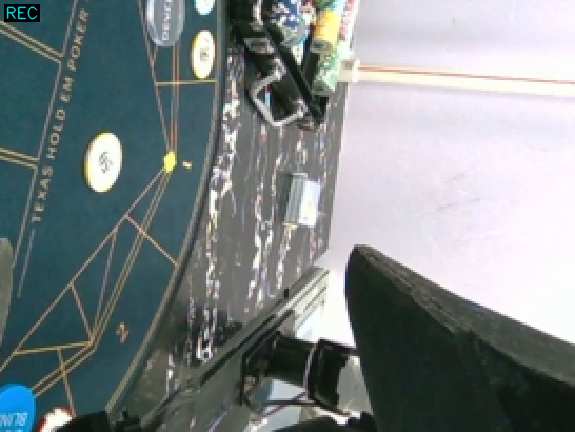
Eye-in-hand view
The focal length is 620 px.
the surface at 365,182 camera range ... 110.7 centimeters.
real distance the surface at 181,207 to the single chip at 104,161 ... 13.9 centimeters.
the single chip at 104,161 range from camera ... 40.2 centimeters.
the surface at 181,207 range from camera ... 53.4 centimeters.
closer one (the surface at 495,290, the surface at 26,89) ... The surface at 26,89.
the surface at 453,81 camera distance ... 103.4 centimeters.
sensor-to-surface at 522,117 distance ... 101.6 centimeters.
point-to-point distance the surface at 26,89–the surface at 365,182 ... 83.2 centimeters.
